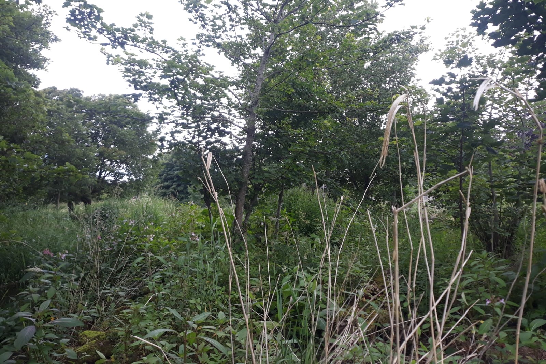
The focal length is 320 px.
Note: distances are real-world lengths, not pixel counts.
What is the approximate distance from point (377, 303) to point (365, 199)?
117 inches

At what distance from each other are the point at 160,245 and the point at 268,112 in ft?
6.56

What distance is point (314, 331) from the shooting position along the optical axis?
1.10m

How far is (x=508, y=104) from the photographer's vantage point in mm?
3146

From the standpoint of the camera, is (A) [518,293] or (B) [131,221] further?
(B) [131,221]

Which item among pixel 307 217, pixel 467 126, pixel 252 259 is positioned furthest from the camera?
pixel 307 217

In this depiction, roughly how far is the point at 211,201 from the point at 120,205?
156 inches

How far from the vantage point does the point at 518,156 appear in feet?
7.50

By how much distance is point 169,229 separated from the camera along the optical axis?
4223 millimetres

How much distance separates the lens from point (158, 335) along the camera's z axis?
5.00 ft

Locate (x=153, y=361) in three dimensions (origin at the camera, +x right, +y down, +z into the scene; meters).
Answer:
(-0.55, 0.83, 1.50)

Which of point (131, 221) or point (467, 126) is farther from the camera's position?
point (131, 221)

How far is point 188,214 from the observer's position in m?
5.14

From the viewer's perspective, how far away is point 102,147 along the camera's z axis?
43.4 feet

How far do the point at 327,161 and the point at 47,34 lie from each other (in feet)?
33.6

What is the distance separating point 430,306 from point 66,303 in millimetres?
2543

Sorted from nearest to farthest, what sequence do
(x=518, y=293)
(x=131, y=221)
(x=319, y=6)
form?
(x=518, y=293) < (x=319, y=6) < (x=131, y=221)

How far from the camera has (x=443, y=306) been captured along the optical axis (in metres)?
2.08

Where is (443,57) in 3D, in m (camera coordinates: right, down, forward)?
(1.75, -1.28, 3.33)

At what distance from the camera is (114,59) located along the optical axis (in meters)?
3.36

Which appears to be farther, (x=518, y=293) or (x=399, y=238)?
(x=399, y=238)

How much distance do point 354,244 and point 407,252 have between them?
85 cm

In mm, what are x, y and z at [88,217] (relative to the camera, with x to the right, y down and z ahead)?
(-2640, 508, 4629)
